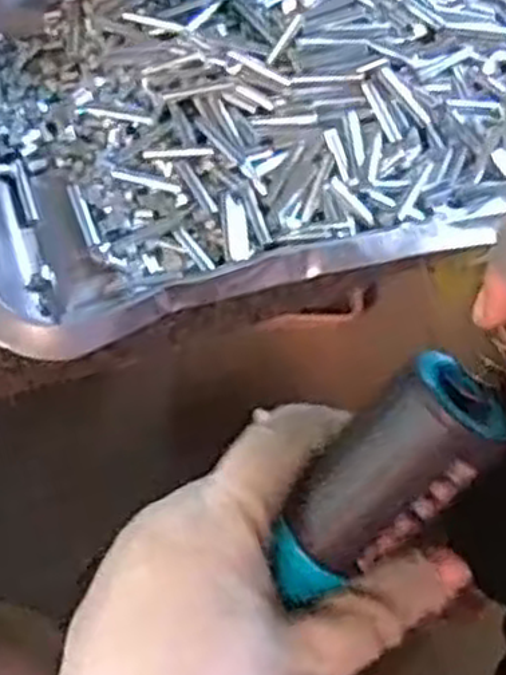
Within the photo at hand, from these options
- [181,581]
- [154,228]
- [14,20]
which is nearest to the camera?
[181,581]

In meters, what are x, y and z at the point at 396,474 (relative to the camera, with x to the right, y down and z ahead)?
(0.038, 0.036, 0.255)

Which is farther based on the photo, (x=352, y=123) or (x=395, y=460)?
(x=352, y=123)

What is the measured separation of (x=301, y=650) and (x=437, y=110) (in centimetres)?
21.0

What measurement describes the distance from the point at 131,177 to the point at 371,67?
10.3 centimetres

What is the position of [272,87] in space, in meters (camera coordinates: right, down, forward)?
(0.008, -0.098, 0.362)

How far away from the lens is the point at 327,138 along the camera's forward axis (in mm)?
355

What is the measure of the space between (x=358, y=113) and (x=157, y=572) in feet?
0.628

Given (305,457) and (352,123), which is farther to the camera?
(352,123)

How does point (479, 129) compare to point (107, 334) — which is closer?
point (107, 334)

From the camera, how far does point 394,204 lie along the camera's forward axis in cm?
34.9

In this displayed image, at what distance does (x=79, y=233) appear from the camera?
13.84 inches

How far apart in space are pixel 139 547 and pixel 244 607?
33 mm

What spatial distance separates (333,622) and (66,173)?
195 mm

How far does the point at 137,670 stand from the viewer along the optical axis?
0.824ft

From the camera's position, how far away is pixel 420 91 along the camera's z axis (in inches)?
14.35

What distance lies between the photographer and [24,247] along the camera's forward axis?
347 mm

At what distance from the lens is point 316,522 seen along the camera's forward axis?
10.46 inches

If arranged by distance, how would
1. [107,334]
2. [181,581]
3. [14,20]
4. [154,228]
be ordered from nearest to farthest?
[181,581] → [107,334] → [154,228] → [14,20]

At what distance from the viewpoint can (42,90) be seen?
14.77 inches

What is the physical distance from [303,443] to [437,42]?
18.8 centimetres

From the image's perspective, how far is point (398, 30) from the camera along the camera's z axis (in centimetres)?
36.8

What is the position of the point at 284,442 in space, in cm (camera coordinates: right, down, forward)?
(0.9, 2.9, 27.1)
